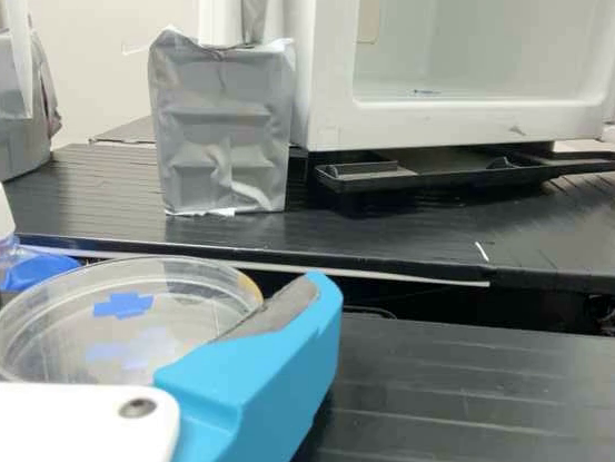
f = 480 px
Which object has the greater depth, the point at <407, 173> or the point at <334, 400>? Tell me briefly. Probably the point at <407, 173>.
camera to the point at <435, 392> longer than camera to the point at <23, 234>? no
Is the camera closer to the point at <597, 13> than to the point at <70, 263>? no
